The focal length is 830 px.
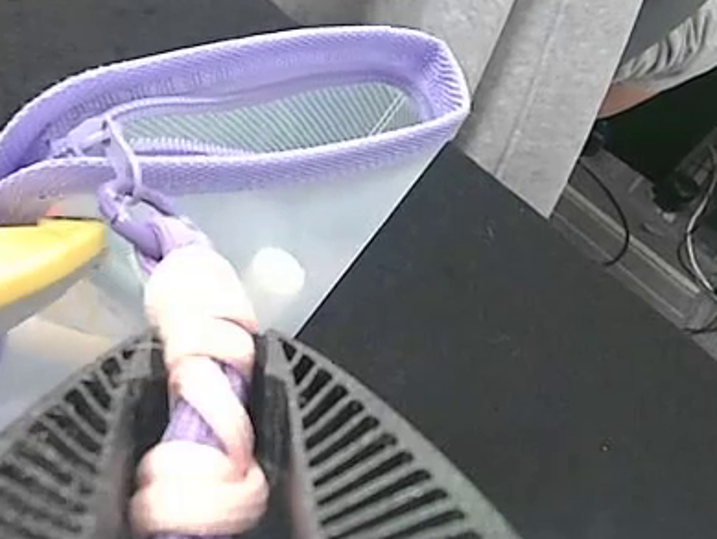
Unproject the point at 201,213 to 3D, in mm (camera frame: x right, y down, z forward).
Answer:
(-37, -13, 195)

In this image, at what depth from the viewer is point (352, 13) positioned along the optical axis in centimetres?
59.9

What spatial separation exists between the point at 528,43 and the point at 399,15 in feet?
0.302

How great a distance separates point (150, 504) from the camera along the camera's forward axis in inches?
4.19

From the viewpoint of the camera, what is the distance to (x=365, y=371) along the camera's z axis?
0.388 meters

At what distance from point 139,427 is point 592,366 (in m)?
0.354

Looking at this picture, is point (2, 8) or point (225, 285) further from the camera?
point (2, 8)

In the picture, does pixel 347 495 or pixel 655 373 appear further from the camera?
pixel 655 373

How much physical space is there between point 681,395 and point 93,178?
1.168 feet

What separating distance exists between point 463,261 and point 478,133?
0.180m

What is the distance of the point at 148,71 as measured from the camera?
0.196 m

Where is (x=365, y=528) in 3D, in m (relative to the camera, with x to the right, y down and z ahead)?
(0.001, 0.028, 0.092)

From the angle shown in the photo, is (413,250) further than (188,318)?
Yes

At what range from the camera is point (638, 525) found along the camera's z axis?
39.9 cm

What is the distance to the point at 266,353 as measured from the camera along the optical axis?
0.127m

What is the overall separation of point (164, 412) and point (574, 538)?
11.85 inches

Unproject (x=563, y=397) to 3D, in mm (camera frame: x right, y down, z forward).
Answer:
(99, 62, 420)

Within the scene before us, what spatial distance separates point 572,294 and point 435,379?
103mm

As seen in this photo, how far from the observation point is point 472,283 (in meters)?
0.437

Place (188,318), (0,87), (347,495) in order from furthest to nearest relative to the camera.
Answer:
1. (0,87)
2. (188,318)
3. (347,495)

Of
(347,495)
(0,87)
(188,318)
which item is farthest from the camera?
(0,87)

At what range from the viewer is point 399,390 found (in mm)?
390

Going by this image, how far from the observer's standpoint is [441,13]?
1.853 feet
